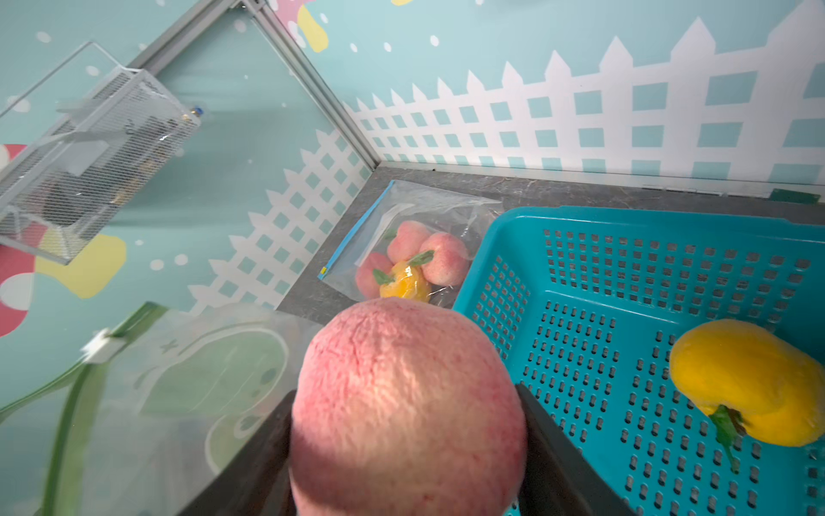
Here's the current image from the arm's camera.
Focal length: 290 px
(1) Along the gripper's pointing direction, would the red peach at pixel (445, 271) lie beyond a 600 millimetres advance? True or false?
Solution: False
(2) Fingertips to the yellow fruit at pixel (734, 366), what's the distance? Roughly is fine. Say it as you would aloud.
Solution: Two hundred fifty-five millimetres
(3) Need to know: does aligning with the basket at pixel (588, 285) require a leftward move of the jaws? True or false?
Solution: False
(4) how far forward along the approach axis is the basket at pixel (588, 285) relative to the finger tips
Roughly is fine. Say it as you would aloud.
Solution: Two hundred twenty-one millimetres
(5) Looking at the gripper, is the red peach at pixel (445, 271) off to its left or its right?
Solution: Right
